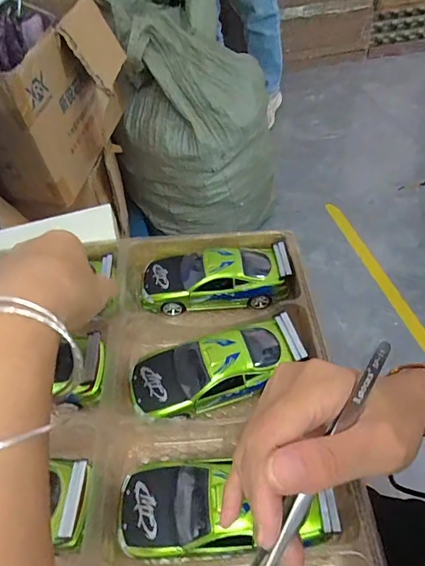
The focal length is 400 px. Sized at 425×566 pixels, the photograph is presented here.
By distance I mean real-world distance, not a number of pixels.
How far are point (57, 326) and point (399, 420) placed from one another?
171mm

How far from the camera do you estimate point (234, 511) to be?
0.212 meters

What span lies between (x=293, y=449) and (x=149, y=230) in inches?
45.06

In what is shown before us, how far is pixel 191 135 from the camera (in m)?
0.977

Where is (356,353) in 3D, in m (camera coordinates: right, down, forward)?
(0.404, 0.197, 1.127)

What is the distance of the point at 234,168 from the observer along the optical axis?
41.61 inches

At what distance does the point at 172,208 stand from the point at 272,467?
1052mm

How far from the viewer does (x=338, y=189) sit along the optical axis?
1.550 metres

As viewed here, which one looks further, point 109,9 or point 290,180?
point 290,180

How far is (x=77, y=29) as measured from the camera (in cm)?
82.9

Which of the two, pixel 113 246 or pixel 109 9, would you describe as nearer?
pixel 113 246

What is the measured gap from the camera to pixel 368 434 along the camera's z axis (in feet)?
0.586

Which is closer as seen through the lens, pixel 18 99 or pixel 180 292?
pixel 180 292

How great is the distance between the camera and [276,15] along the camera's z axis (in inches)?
60.39

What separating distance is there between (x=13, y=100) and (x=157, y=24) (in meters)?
0.508

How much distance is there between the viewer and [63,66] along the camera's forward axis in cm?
70.4

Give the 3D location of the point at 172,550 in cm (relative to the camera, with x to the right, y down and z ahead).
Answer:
(-2.3, 15.3, 23.2)

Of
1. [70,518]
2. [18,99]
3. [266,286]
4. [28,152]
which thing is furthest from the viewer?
[28,152]

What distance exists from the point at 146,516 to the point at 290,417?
124 mm

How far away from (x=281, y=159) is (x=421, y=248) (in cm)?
58.8

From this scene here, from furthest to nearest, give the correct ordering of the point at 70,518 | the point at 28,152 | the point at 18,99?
1. the point at 28,152
2. the point at 18,99
3. the point at 70,518

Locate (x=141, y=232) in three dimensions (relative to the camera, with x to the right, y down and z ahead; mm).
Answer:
(-219, -156, 1265)

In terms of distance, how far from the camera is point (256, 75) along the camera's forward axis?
99.6 centimetres
